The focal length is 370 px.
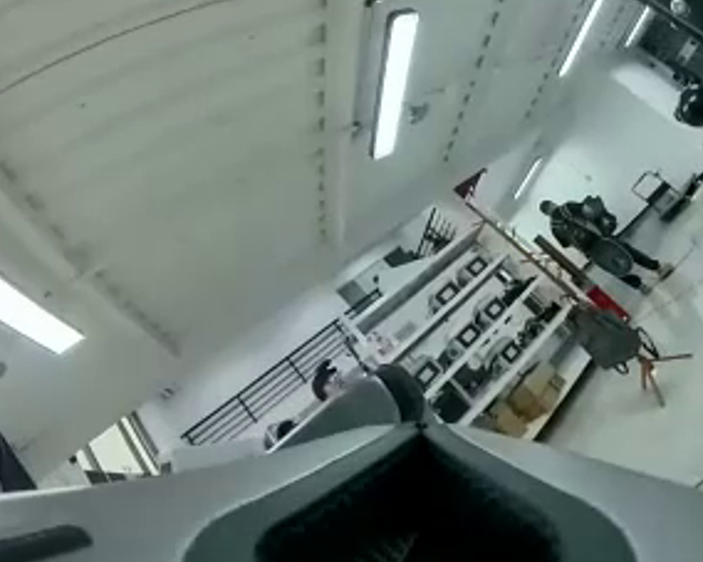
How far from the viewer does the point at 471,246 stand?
11.439ft

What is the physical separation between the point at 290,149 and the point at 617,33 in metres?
4.80

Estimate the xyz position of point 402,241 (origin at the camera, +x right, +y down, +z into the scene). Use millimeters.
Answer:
(578, -458, 4273)

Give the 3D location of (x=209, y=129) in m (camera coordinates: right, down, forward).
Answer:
(-0.835, -0.843, 2.036)

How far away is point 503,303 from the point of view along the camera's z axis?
3343 mm

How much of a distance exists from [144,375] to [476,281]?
3124 mm

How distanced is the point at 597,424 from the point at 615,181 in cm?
323.0

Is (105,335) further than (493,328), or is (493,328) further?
(493,328)

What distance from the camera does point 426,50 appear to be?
258.7cm

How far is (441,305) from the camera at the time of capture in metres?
3.32

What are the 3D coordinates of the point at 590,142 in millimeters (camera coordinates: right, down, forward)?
(2977, -1755, 3901)

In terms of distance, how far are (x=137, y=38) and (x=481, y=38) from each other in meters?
2.79

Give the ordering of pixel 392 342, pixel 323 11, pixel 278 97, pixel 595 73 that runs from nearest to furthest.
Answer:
pixel 323 11 < pixel 278 97 < pixel 392 342 < pixel 595 73

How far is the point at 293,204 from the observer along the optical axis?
307.9 cm

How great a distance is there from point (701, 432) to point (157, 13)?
2956mm

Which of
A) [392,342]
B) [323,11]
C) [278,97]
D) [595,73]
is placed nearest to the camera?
[323,11]

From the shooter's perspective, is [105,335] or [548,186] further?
[548,186]

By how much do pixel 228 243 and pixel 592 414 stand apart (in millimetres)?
2990

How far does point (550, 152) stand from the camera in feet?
13.58

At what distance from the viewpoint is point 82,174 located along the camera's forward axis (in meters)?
1.71

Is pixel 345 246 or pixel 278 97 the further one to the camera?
pixel 345 246

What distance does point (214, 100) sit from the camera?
74.96 inches

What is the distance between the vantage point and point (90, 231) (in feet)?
6.51
